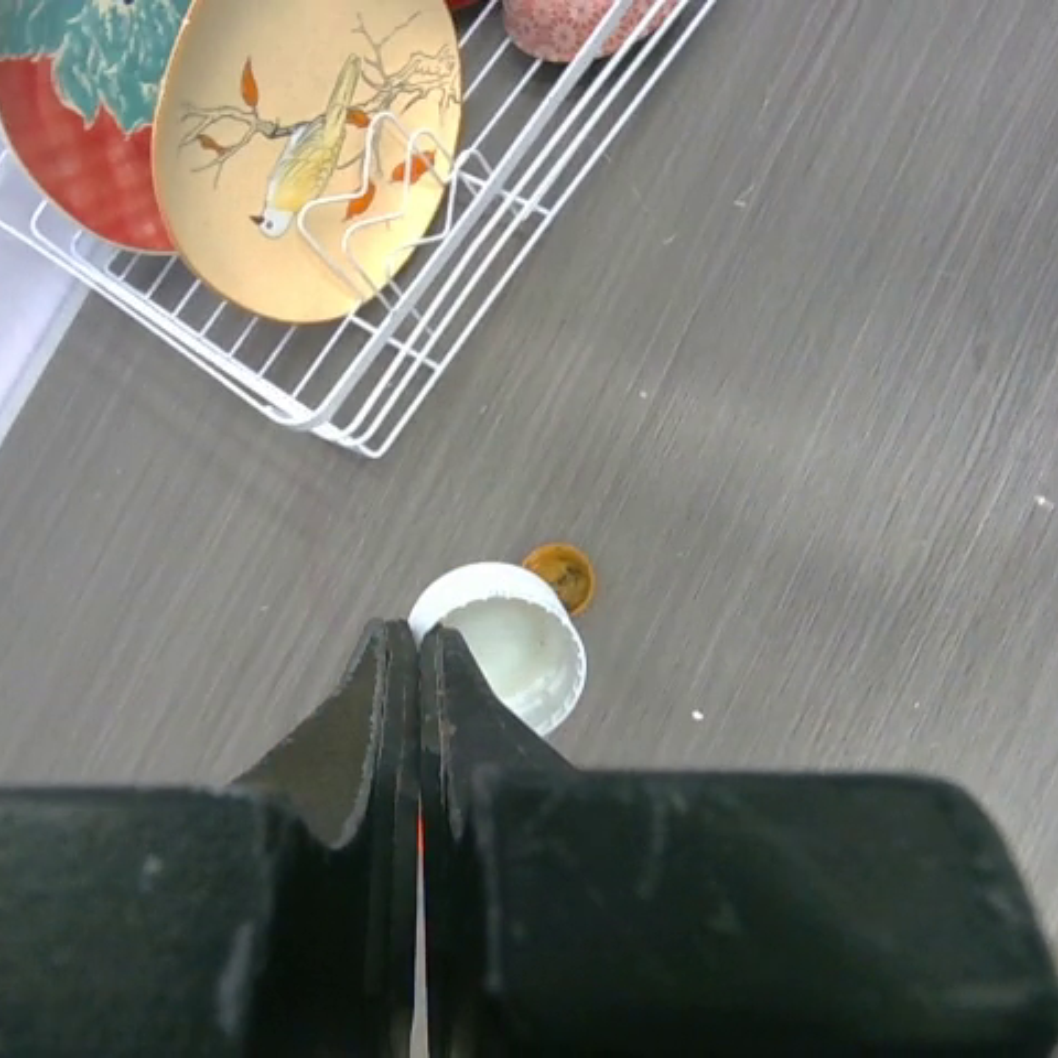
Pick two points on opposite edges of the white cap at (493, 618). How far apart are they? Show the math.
True size ≈ 3.1 cm
Edge pixels: (442, 578), (583, 690)
Size in pixels = √((583 - 442)² + (690 - 578)²) = 180 px
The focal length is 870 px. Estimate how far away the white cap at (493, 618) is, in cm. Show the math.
Depth = focal length × true size / size in pixels = 870 × 3.1 / 180 = 15.0 cm
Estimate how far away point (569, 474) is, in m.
0.47
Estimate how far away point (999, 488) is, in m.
0.40
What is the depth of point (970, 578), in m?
0.40
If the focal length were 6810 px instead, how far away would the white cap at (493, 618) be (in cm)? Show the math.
Depth = focal length × true size / size in pixels = 6810 × 3.1 / 180 = 117.3 cm
